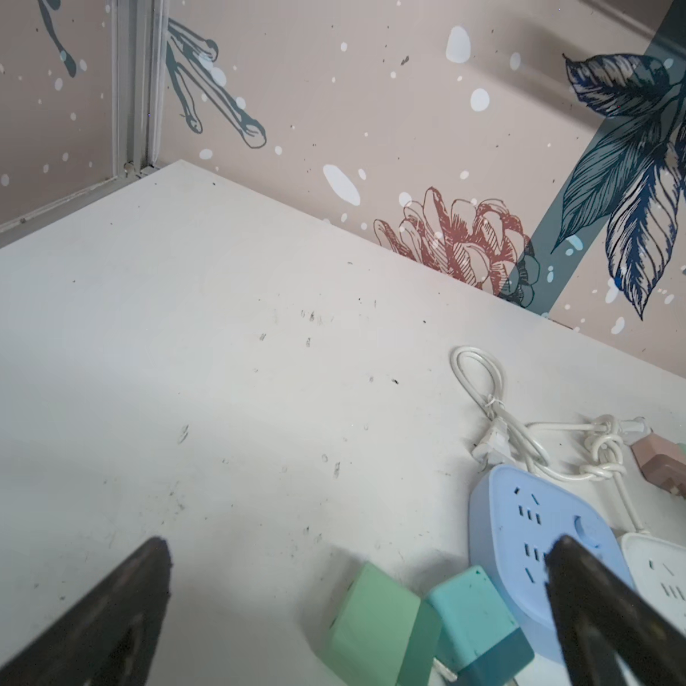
Compared with the jaws, the white power strip is off to the right.
To line the gripper up with the white power strip in its own frame, it must move 16.2 centimetres down.
